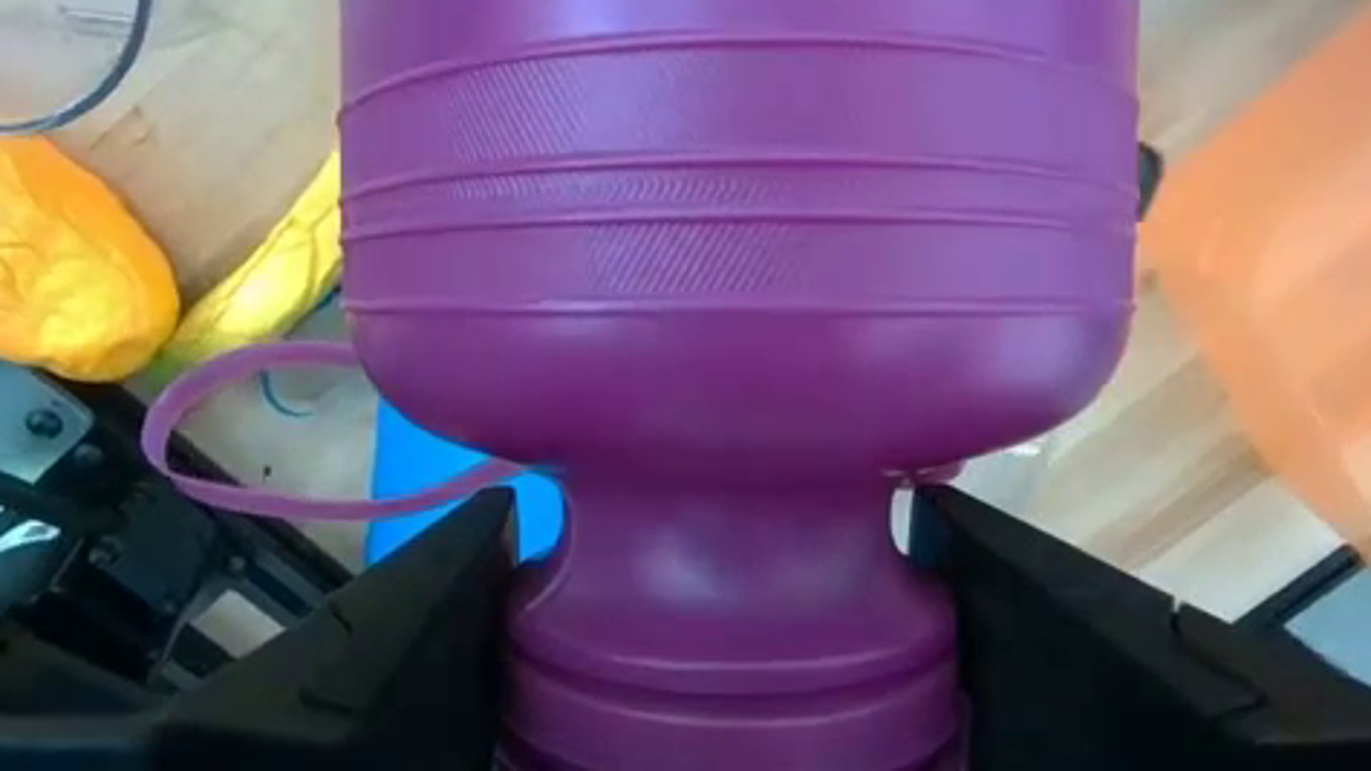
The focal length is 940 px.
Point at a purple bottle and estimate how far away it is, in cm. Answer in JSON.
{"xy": [743, 108], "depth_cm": 6.9}
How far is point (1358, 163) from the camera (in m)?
0.342
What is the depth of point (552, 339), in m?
0.073
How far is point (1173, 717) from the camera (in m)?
0.062
